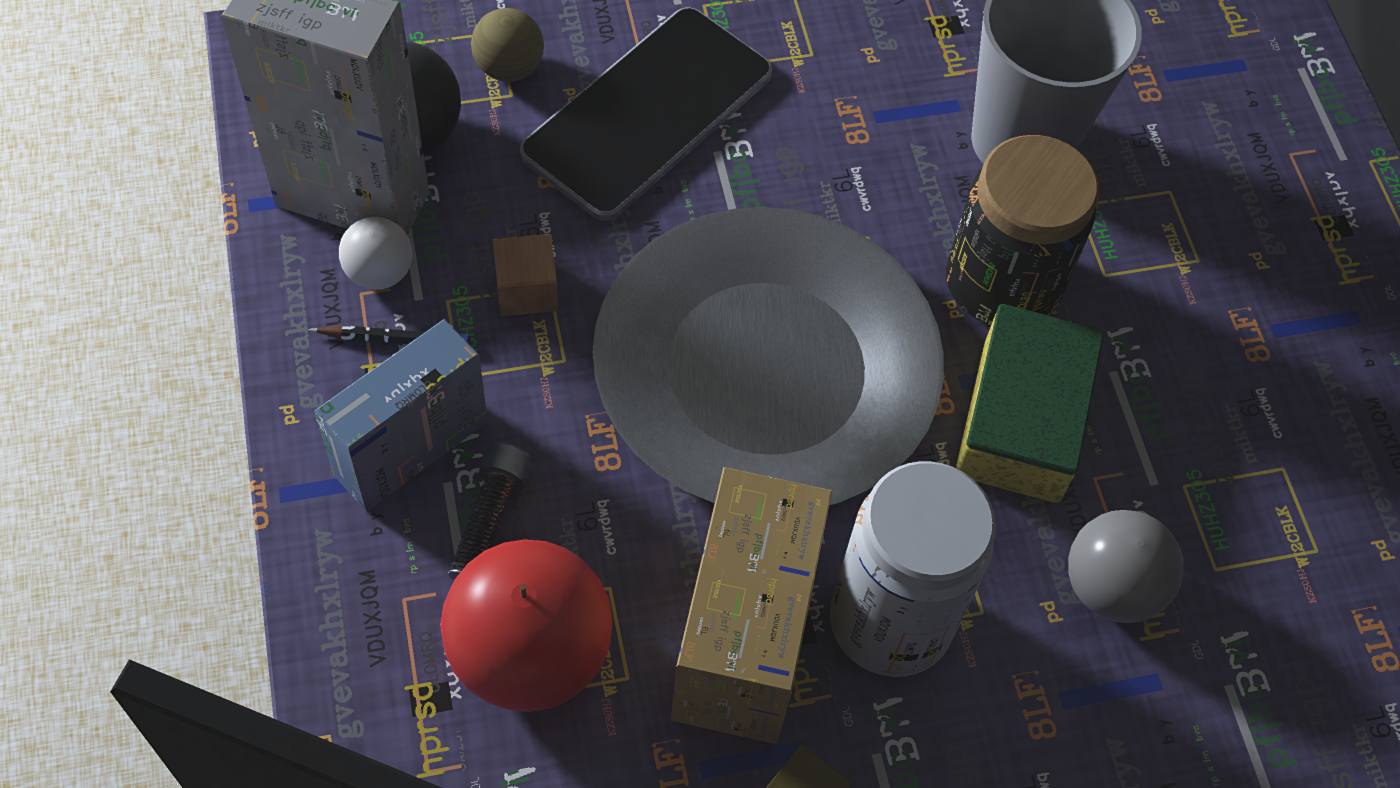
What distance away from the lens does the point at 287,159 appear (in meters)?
0.946

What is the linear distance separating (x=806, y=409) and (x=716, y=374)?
0.173 feet

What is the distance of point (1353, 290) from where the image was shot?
1.002 metres

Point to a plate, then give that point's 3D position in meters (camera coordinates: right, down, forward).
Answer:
(768, 353), at (0.038, -0.022, 0.959)

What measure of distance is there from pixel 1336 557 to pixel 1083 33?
1.064 ft

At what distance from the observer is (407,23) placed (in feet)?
3.487

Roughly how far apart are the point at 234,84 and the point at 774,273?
1.124ft

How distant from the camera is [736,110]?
104.1cm

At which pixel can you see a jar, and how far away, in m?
[1022, 227], 0.893 m

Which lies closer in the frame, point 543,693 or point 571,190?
point 543,693

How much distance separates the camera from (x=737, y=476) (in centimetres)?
83.8

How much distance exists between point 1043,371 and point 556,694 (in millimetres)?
309

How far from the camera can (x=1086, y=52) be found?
1.003m

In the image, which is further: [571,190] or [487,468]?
[571,190]

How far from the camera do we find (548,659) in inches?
31.66

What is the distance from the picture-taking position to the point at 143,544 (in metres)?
1.655

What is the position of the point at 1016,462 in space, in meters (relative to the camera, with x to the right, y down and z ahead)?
(0.164, 0.035, 0.901)

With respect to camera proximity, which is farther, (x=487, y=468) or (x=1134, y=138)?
(x=1134, y=138)

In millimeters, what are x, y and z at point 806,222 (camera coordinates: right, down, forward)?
(60, -97, 985)
